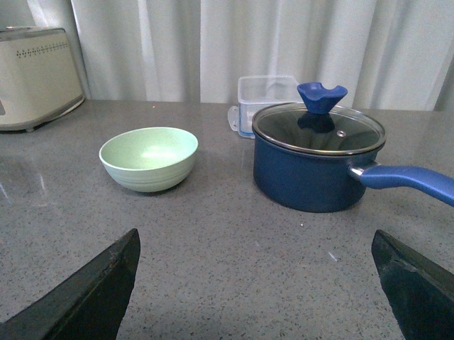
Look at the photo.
(1) Gripper tips nearest to the dark navy pot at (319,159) or the green bowl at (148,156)?
Solution: the dark navy pot
